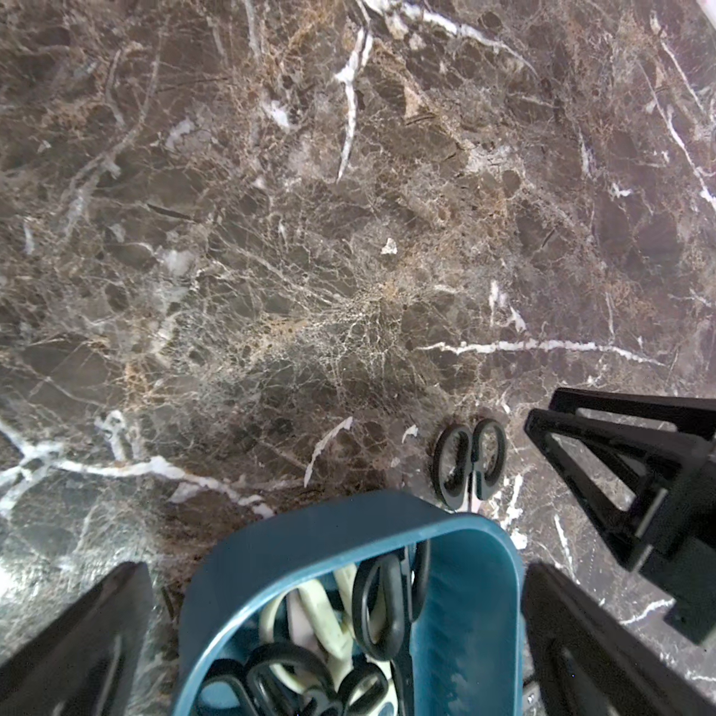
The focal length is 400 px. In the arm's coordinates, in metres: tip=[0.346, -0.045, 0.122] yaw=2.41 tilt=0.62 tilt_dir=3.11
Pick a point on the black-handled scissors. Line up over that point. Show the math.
Black-handled scissors: at (465, 483)
Spot straight below the gripper: (225, 453)
Gap right in the picture ≈ 0.148 m
Gap up in the picture ≈ -0.038 m
Picture right, in the arm's axes = (cos(yaw), sin(yaw)) = (cos(2.41), sin(2.41)) = (-0.744, 0.668)
Picture up, in the arm's axes = (-sin(yaw), cos(yaw)) = (-0.668, -0.744)
Move = gap right × picture right + gap up × picture up = 0.148 × (-0.744, 0.668) + (-0.038) × (-0.668, -0.744) = (-0.085, 0.127) m
New position = tip + move = (0.346, -0.045) + (-0.085, 0.127) = (0.261, 0.082) m
Length of the move = √((-0.085)² + 0.127²) = 0.153 m
Lined up to begin with (within 0.02 m)? 0.153 ≥ 0.02, so no
